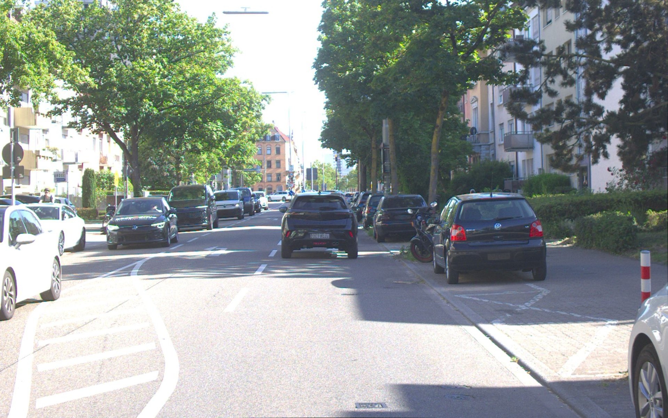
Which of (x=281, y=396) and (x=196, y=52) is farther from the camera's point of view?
(x=196, y=52)

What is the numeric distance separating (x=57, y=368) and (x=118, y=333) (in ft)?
8.20

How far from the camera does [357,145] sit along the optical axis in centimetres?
7032

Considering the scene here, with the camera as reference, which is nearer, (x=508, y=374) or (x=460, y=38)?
(x=508, y=374)

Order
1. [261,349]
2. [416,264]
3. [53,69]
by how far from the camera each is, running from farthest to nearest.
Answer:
[53,69] → [416,264] → [261,349]

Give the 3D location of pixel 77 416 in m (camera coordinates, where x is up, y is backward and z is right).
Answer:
(-1.44, -8.20, -1.75)

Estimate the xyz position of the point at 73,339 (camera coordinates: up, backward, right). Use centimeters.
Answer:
(-138, -1226, -265)

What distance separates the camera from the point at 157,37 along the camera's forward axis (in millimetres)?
53056

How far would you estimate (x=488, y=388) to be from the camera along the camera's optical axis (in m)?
9.32

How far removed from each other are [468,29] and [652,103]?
209 inches

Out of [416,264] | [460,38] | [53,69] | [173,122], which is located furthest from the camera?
[173,122]

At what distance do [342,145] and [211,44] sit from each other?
17707 mm

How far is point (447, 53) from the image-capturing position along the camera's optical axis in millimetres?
25991

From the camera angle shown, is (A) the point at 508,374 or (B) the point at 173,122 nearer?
(A) the point at 508,374

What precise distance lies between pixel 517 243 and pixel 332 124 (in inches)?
2064

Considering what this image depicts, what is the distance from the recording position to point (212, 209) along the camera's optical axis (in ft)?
164

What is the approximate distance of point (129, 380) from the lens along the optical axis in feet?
32.0

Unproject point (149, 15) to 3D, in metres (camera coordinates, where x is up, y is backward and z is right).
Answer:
(8.01, -50.97, -7.79)

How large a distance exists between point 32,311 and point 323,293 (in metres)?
4.56

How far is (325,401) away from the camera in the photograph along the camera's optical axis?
8.73 metres

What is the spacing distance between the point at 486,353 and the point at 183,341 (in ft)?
10.2

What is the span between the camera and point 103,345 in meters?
11.9

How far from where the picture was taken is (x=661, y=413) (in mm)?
6656
